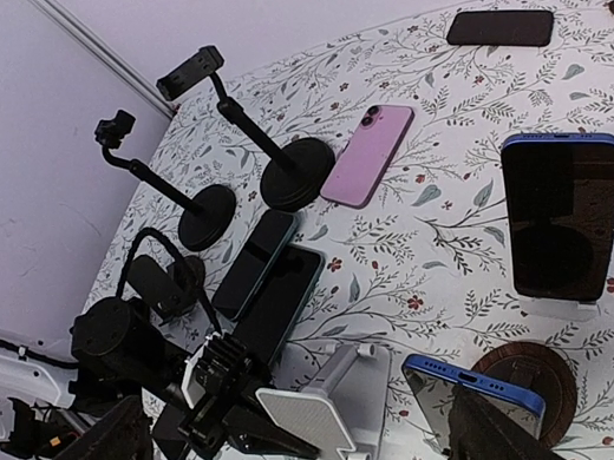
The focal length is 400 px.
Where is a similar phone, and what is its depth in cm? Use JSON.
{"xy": [273, 232], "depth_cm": 48.5}
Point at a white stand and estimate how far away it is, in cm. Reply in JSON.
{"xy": [309, 412], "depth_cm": 25.5}
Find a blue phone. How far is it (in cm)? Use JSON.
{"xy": [564, 178], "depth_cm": 18.5}
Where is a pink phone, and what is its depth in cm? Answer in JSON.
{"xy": [361, 164], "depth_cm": 46.6}
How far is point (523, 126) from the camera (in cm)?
36.4
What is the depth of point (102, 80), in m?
0.855
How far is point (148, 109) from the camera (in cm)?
95.8
